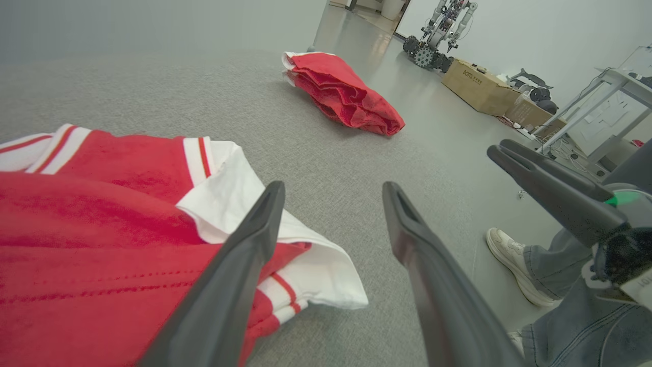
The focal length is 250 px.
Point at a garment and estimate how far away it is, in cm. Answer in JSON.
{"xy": [349, 102], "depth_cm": 28.5}
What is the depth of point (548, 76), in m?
2.740
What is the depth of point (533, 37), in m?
2.668
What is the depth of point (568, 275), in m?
0.622
